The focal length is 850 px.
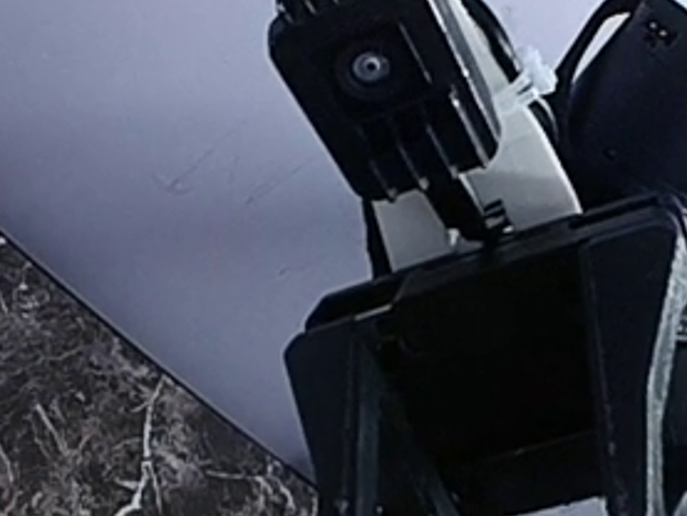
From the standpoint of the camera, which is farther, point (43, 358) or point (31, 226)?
point (31, 226)

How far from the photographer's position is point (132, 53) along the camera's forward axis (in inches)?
26.81

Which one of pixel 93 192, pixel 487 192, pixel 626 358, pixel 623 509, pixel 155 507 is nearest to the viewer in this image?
pixel 623 509

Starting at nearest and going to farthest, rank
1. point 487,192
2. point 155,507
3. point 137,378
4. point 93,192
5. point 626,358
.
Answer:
point 626,358, point 487,192, point 155,507, point 137,378, point 93,192

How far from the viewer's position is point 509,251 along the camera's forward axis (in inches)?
7.75

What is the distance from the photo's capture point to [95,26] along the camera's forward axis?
67.5cm

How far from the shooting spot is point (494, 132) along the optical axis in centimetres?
17.9

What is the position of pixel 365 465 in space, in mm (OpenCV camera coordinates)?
(4, 42, 168)

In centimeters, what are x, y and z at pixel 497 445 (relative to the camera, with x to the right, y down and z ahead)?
(3.9, 4.7, 20.8)

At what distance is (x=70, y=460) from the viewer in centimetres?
53.0

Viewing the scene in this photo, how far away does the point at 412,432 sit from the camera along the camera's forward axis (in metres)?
0.206

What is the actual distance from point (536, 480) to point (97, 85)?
585 millimetres

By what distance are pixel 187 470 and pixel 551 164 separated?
476 mm

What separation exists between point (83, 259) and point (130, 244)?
4.7cm

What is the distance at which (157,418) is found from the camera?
63.8 centimetres

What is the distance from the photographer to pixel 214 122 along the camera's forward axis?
69.8 cm

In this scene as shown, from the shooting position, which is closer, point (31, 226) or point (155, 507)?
point (155, 507)

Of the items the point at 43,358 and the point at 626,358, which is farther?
the point at 43,358

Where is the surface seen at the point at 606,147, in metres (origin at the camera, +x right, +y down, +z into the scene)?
(0.080, -0.035, 0.253)

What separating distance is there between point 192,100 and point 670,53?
509 mm

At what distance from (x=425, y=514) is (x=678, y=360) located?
0.070 m

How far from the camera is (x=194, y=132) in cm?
70.2

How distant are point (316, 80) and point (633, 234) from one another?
0.075 metres
